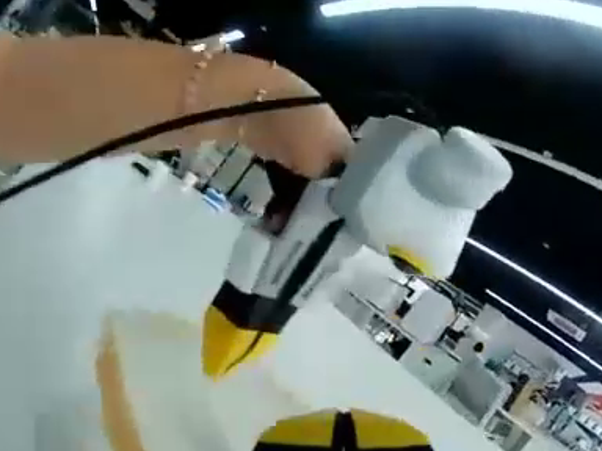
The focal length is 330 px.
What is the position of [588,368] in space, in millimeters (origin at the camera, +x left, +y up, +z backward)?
(-4450, -2123, -3310)

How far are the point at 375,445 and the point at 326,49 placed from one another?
13.070 feet

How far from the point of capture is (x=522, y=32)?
159.3 centimetres

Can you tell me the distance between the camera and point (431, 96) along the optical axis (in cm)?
294.4

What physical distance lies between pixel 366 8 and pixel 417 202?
2743 millimetres

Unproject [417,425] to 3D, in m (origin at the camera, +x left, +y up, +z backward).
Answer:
(-0.226, -0.397, -0.541)

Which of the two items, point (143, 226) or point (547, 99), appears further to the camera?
point (547, 99)

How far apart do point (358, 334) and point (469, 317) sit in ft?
14.381

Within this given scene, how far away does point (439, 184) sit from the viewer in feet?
0.440

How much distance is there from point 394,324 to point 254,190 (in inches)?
163.54

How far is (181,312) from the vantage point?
405 mm

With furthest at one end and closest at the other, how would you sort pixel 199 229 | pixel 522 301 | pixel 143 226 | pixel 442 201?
pixel 522 301, pixel 199 229, pixel 143 226, pixel 442 201

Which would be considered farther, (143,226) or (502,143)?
(502,143)

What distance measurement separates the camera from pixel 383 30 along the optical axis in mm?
2616

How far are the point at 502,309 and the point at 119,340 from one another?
5.463 metres

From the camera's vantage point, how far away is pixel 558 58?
1.512m

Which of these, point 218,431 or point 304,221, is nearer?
point 304,221

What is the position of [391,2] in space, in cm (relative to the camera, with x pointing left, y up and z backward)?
(-58.6, 169.1, -198.2)

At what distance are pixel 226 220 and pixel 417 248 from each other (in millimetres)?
1472

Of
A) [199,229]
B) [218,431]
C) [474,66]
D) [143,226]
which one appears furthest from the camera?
[474,66]

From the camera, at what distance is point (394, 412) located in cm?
53.5

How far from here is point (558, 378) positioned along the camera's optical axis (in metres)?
3.501

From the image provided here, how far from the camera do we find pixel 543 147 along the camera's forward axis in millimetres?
2277
